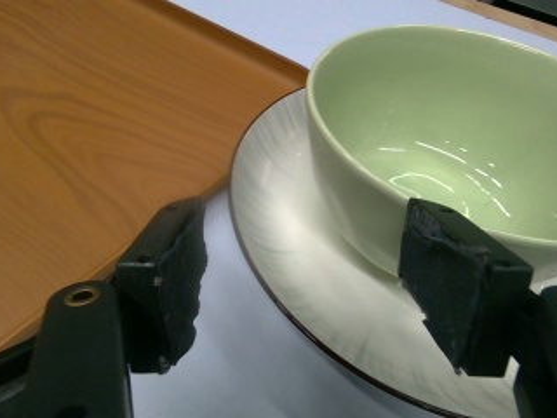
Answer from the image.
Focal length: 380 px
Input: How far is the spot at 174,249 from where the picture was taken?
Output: around 7.4 centimetres
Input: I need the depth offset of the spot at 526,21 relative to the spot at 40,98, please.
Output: around 20.3 centimetres
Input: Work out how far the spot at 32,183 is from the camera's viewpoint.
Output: around 18.0 centimetres
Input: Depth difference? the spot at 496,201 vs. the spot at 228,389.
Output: around 5.1 centimetres
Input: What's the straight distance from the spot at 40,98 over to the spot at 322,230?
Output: around 18.6 centimetres
